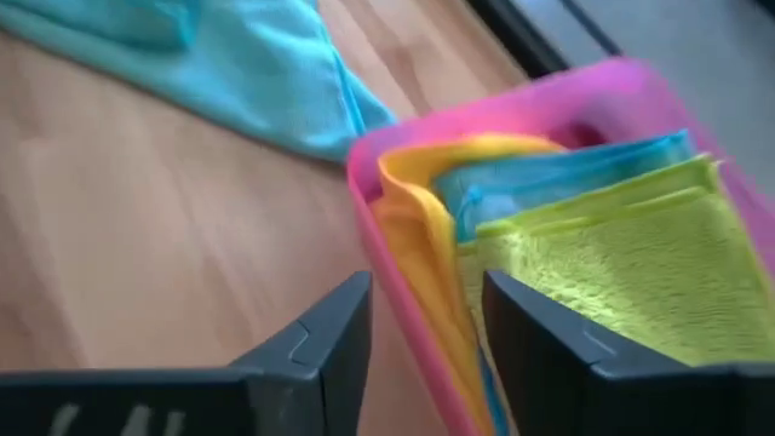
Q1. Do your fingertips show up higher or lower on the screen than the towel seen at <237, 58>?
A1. lower

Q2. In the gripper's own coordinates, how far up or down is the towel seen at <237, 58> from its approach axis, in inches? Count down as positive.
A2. -2.5

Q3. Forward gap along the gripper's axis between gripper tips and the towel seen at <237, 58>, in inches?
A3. 7.3

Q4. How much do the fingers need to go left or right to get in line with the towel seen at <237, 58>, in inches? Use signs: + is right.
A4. -4.4

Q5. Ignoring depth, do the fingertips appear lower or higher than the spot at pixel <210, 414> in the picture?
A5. higher

